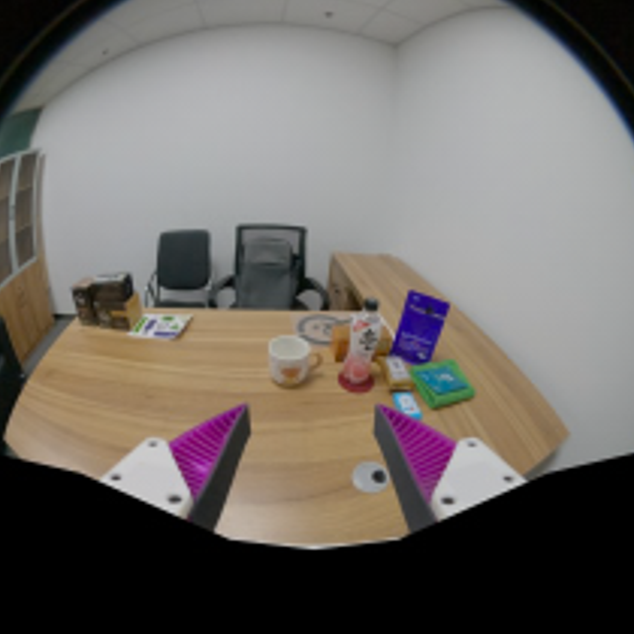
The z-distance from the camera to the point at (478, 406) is 57 centimetres.
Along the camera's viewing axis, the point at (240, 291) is 138 centimetres out.
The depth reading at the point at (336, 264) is 149 centimetres.
